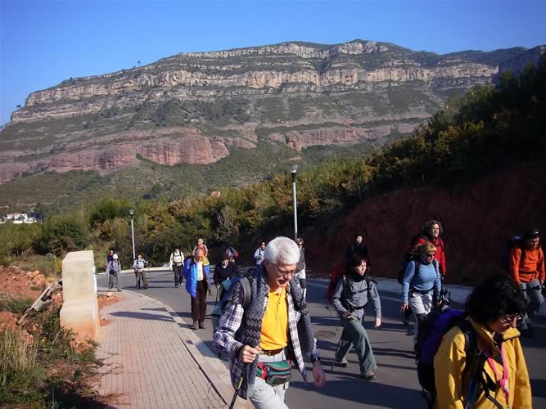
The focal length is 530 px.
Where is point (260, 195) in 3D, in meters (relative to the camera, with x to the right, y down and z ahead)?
(-0.98, -0.75, 42.38)

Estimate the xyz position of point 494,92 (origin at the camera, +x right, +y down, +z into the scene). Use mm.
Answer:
(9625, -4848, 22938)

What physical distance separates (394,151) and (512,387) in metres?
24.2

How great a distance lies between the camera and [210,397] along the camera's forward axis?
6363 mm

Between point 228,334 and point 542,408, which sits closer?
point 228,334

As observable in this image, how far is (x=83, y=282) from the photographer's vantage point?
31.3ft

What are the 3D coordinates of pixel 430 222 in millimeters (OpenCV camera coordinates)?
(2464, 289, 8289)

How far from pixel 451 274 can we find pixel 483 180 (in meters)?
3.91

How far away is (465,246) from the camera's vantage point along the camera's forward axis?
1848 centimetres

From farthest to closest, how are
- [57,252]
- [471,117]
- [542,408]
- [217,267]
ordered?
[57,252] → [471,117] → [217,267] → [542,408]

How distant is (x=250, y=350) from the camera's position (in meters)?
3.44

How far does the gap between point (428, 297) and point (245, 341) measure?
4.25m

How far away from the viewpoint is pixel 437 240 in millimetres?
8555

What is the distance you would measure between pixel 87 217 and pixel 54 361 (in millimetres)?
54542

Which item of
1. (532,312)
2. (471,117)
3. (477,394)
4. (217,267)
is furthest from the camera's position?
(471,117)

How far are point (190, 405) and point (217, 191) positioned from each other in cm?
5512

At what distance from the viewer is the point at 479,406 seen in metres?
3.02

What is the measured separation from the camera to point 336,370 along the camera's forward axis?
7.36 m

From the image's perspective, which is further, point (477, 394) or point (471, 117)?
point (471, 117)

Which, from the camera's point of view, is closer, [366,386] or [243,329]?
[243,329]

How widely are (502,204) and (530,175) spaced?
4.20 feet

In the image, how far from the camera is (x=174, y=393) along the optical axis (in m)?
6.59

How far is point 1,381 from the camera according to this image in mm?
5941
